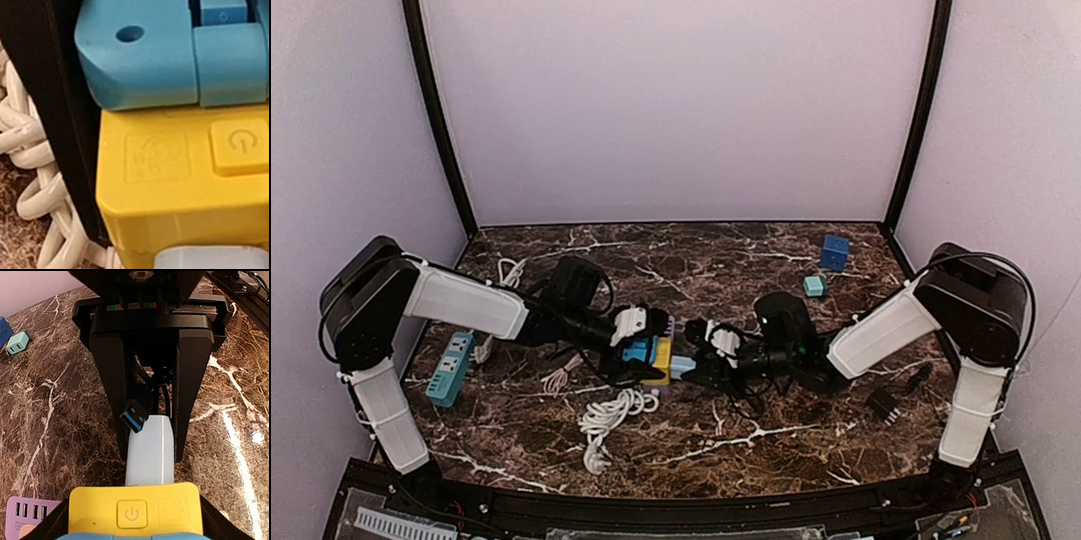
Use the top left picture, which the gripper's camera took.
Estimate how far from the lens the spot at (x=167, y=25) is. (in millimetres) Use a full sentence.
Seen from the camera, the spot at (x=167, y=25) lies at a depth of 85 mm.
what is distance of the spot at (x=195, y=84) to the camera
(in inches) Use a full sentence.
Along the camera's viewing axis, the spot at (x=195, y=84) is 3.3 in out.
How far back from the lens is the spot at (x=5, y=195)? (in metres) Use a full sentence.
The range from the camera to the spot at (x=5, y=195) is 0.192 m.
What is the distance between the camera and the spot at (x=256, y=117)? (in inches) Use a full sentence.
From the lens, the spot at (x=256, y=117) is about 3.4 in away.
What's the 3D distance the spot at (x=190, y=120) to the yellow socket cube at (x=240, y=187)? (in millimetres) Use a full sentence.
In the real scene, the spot at (x=190, y=120) and the yellow socket cube at (x=240, y=187) are separated by 18 mm, point to point.
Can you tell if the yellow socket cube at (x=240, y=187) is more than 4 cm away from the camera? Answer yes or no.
yes
